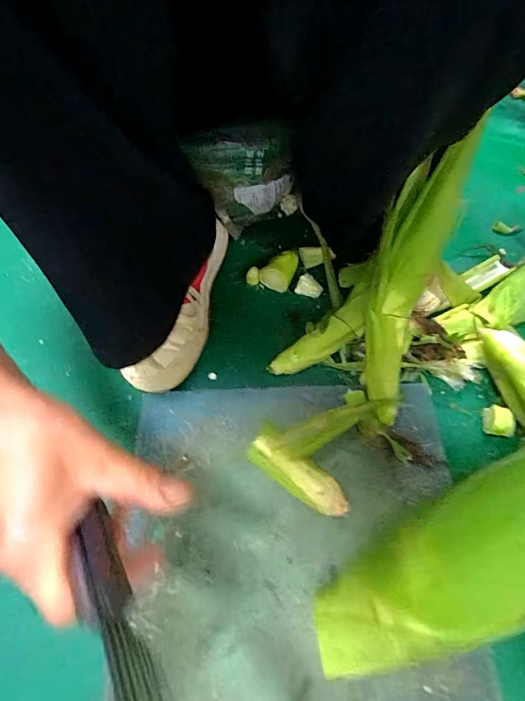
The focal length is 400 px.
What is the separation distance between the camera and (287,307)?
51.0 cm

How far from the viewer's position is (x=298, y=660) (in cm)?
34.8

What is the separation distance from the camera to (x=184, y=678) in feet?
1.12

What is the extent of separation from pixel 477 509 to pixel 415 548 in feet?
0.14

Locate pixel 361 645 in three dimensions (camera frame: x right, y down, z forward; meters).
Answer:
(0.061, 0.178, 0.261)

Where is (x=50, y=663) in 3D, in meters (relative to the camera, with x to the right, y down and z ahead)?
(-0.178, 0.260, 0.362)

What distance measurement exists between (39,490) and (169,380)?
23.9 cm

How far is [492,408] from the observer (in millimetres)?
421

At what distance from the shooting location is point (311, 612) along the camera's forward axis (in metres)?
0.36

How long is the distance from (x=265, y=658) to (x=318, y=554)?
3.41 inches

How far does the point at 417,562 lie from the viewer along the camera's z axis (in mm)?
249

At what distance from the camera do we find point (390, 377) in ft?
1.31

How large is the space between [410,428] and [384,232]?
7.97 inches

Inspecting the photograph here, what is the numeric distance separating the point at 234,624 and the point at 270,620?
31 mm

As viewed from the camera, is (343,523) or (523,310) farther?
(523,310)

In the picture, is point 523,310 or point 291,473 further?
point 523,310

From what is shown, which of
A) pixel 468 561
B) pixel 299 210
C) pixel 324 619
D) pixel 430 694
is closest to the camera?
pixel 468 561

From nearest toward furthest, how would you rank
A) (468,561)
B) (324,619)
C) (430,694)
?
(468,561), (324,619), (430,694)

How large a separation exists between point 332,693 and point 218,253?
0.44 m

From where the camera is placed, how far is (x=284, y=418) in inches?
16.96

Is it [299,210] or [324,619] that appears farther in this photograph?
[299,210]

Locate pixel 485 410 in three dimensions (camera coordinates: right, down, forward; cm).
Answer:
(24.1, 6.3, 43.7)

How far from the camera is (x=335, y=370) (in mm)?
459
